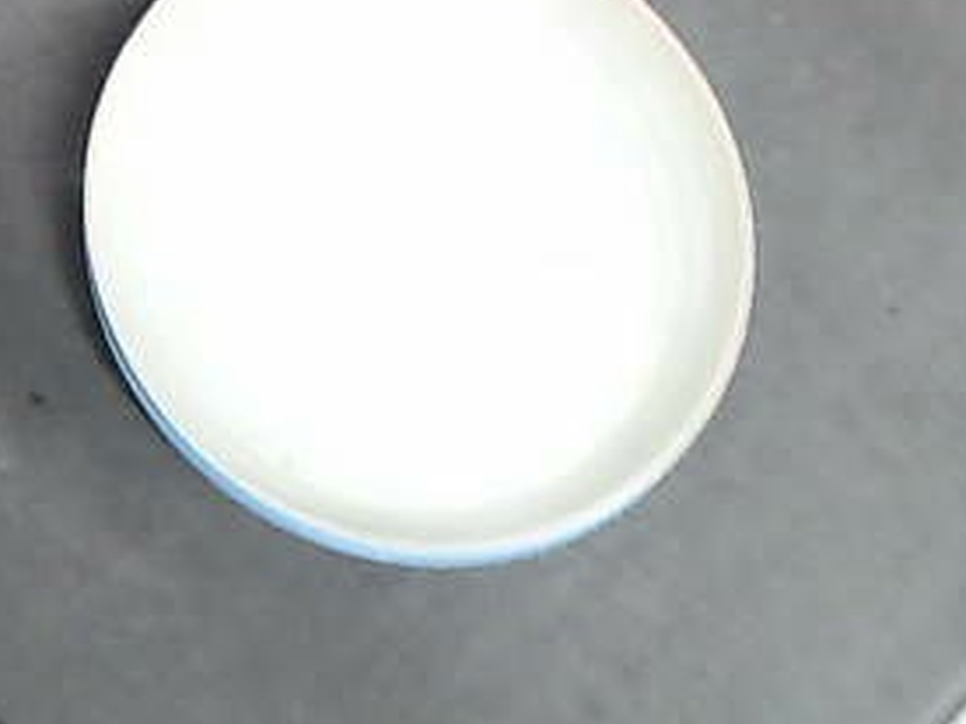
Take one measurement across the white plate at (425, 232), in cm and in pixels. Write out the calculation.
True size ≈ 20.6 cm
Opposite edges: (85, 232), (750, 232)
Size in the image = 750 - 85 = 665 px
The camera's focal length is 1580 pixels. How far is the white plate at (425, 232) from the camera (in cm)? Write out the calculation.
Depth = focal length · true size / size in the image = 1580 · 20.6 / 665 = 48.9 cm
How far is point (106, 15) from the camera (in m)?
0.49
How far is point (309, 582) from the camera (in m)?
0.46
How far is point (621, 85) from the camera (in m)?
0.52
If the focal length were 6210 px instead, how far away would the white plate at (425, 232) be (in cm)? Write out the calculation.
Depth = focal length · true size / size in the image = 6210 · 20.6 / 665 = 192.4 cm
